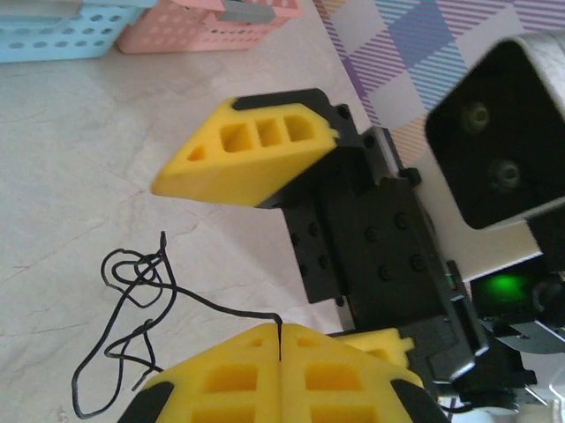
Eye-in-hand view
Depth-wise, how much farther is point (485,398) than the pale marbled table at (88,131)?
8.4 centimetres
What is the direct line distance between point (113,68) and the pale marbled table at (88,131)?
7.1 centimetres
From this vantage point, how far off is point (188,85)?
35.1 centimetres
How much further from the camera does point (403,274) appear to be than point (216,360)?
5.2 centimetres
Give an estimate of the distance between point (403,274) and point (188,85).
30.5 centimetres
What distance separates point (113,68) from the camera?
29.7 centimetres
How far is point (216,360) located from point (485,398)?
39.0 centimetres
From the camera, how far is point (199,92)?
36.0 centimetres
